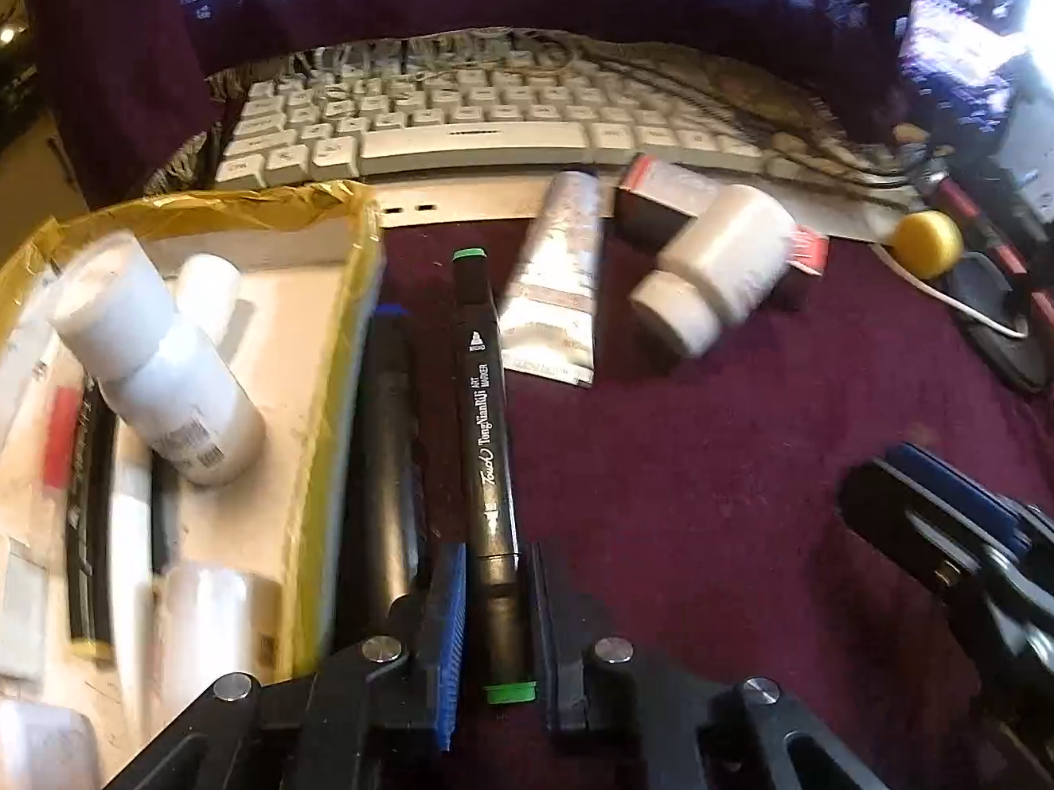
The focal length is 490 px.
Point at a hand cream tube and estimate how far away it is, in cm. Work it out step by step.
Location: (559, 284)
Edge pixels: (511, 274), (596, 280)
Apparent span = √((596 - 511)² + (280 - 274)²) = 85 px
Real span ≈ 3.1 cm
Distance = focal length × real span / apparent span = 490 × 3.1 / 85 = 17.9 cm
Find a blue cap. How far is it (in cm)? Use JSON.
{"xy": [384, 467], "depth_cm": 13.1}
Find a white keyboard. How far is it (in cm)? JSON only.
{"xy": [459, 125], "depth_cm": 19.7}
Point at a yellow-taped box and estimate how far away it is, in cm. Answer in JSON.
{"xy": [340, 340], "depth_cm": 12.2}
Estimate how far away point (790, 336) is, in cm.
17.1
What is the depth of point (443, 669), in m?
0.076
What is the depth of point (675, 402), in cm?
15.6
